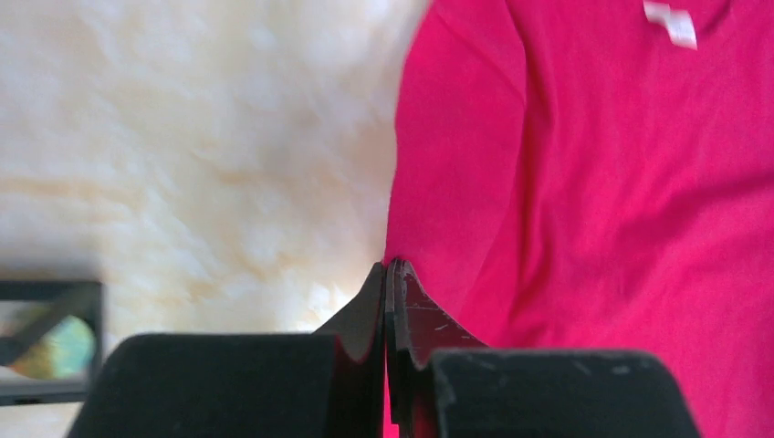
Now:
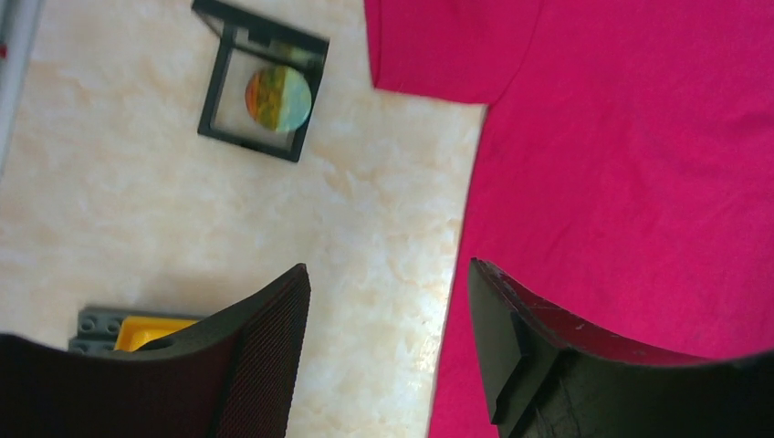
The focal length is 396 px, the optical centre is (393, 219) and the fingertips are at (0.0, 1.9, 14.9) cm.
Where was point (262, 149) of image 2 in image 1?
[46, 399]
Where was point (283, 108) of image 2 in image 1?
[55, 353]
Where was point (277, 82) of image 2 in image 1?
[38, 337]
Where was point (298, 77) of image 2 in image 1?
[65, 322]
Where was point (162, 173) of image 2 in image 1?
out of view
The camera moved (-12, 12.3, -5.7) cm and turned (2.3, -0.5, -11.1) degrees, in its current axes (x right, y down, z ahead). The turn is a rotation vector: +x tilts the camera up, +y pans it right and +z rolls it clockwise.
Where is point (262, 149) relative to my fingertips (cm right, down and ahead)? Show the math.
In image 1: (46, 399)
Lens distortion: small
Without the rotation = (46, 399) rotated by (-2.3, 0.5, 11.1) degrees = (17, 346)
Parallax in x = 17 − 262 = -245 px
Pixels from centre = 17 − 393 = -376 px
Depth = (focal length × move right − pixels from centre × move ahead) / parallax = (396 × (-12) − (-376) × (-5.7)) / (-245) = (-4752 − 2143.2) / (-245) = -6895.2 / (-245) = 28.1 cm
Right of the camera = (x − centre x) × depth / focal length = (262 − 393) × 28.1 / 396 = -9.3 cm
Down from the camera = (y − centre y) × depth / focal length = (149 − 219) × 28.1 / 396 = -5.0 cm
From the fingertips = (right, down, depth) − fingertips = (-9.3, -5.0, 28.1) − (0.0, 1.9, 14.9) = (-9.3, -6.9, 13.2) cm
Is that point where the fingertips would close? no
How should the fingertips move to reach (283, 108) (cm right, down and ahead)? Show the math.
In image 1: (55, 353)
Lens distortion: small
Without the rotation = (55, 353) rotated by (-2.3, 0.5, 11.1) degrees = (36, 302)
Parallax in x = 36 − 283 = -247 px
Pixels from centre = 36 − 393 = -357 px
Depth = (focal length × move right − pixels from centre × move ahead) / parallax = (396 × (-12) − (-357) × (-5.7)) / (-247) = (-4752 − 2034.9) / (-247) = -6786.9 / (-247) = 27.5 cm
Right of the camera = (x − centre x) × depth / focal length = (283 − 393) × 27.5 / 396 = -7.6 cm
Down from the camera = (y − centre y) × depth / focal length = (108 − 219) × 27.5 / 396 = -7.7 cm
From the fingertips = (right, down, depth) − fingertips = (-7.6, -7.7, 27.5) − (0.0, 1.9, 14.9) = (-7.6, -9.6, 12.6) cm
Is that point where the fingertips would close? no
